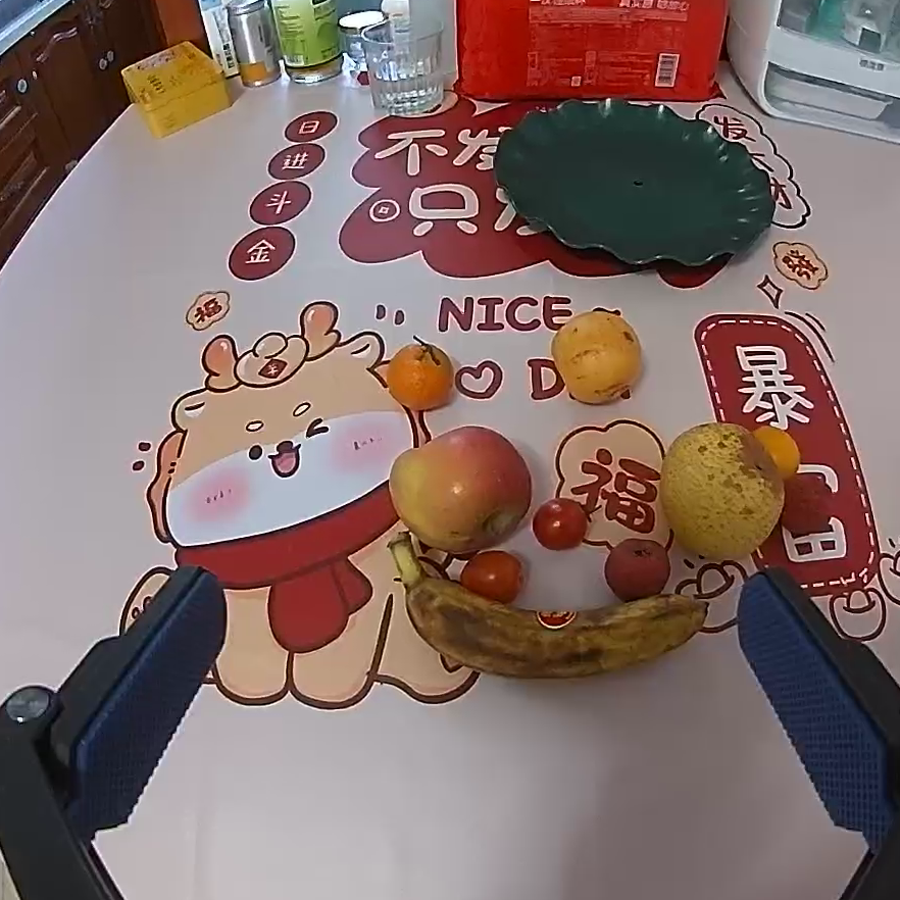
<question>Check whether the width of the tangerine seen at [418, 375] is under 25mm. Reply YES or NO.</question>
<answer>NO</answer>
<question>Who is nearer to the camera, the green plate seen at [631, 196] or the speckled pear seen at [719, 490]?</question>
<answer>speckled pear</answer>
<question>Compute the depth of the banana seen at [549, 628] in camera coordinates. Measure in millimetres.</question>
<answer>269</answer>
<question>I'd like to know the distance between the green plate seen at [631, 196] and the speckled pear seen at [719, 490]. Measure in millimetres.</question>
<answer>301</answer>
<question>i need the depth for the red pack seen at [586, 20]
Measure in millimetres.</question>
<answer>527</answer>
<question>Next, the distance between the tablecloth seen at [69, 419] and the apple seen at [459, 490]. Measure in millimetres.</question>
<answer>300</answer>
